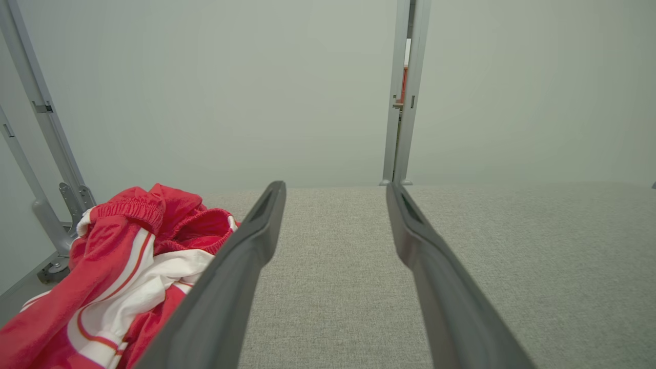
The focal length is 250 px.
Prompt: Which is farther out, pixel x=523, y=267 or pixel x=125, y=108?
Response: Pixel x=125, y=108 is deeper.

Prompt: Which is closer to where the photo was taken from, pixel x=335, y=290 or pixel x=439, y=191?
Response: The closer one is pixel x=335, y=290.

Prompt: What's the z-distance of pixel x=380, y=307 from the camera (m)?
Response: Roughly 0.242 m.

